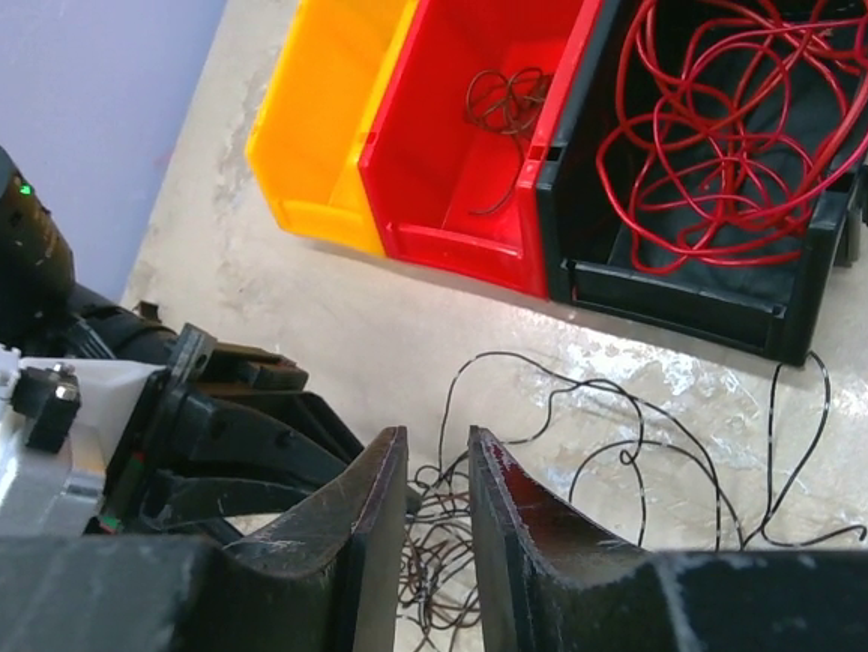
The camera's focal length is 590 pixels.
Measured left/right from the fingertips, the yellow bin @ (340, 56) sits 7.3 centimetres to the left.
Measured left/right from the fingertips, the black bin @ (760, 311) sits 12.9 centimetres to the right.
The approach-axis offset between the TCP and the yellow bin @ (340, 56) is 37.2 centimetres.
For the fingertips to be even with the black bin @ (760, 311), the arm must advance 8.5 centimetres.
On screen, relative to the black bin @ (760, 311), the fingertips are lower.
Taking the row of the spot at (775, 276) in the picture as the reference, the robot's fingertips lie below it.
